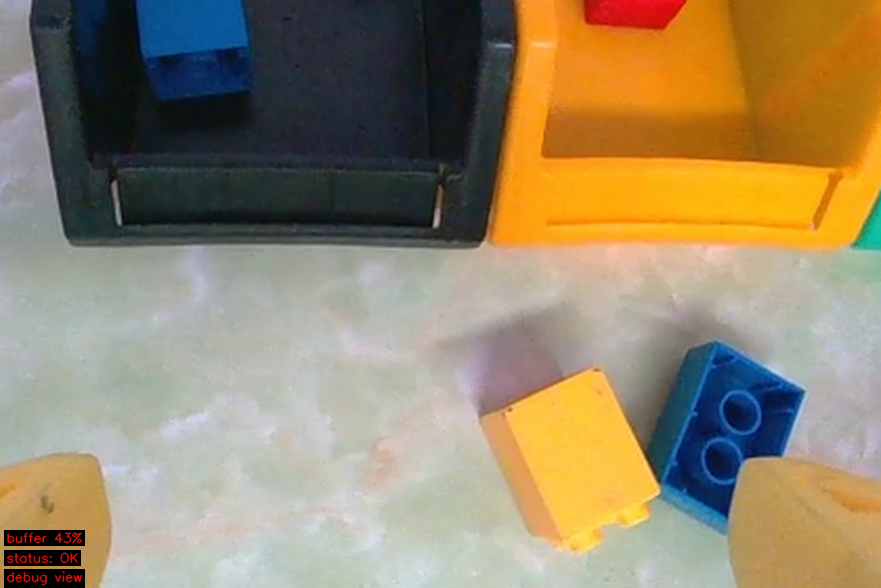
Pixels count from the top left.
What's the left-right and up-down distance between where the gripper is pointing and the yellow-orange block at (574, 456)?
42 mm to the right, then 102 mm down

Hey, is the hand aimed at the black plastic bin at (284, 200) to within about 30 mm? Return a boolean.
false

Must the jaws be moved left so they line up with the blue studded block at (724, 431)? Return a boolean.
false

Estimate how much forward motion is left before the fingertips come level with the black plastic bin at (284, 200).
approx. 133 mm

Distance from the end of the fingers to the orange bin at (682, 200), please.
approx. 175 mm

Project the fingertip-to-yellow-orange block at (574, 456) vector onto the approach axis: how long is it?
approx. 94 mm

